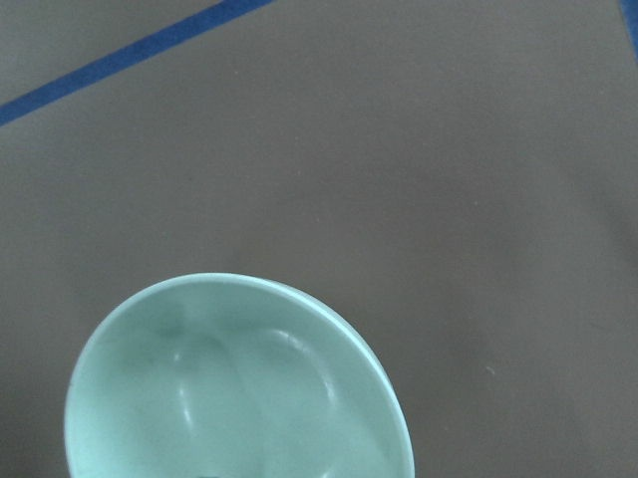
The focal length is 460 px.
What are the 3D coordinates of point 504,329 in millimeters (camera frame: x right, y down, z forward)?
(79, 39, 196)

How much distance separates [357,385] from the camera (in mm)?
200

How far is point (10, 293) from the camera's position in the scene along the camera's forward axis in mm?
256

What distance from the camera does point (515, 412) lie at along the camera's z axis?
19.7cm

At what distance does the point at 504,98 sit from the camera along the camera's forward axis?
7.47 inches

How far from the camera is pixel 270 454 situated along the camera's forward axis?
0.21 m

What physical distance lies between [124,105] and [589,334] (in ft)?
0.78

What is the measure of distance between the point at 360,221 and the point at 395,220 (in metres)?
0.02

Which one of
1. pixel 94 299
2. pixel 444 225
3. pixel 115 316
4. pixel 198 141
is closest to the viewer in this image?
pixel 115 316

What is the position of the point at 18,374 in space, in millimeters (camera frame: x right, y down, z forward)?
(-170, 77, 258)

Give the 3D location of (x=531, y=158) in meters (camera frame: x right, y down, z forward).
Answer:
(0.087, -0.032, 0.189)

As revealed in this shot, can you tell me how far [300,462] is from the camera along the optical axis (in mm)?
210

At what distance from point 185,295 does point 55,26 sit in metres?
0.17

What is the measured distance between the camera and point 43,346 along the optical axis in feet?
0.83

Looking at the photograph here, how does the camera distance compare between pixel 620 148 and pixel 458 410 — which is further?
pixel 458 410

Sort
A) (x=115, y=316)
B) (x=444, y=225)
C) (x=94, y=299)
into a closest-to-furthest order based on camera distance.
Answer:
(x=115, y=316) → (x=444, y=225) → (x=94, y=299)

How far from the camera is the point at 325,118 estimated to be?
0.21 metres

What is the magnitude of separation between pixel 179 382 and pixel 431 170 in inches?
5.83

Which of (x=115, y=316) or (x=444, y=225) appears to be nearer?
(x=115, y=316)

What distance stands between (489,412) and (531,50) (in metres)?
0.15

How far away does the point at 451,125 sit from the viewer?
0.641 ft

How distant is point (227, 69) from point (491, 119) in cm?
12.2

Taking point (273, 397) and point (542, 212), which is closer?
point (542, 212)
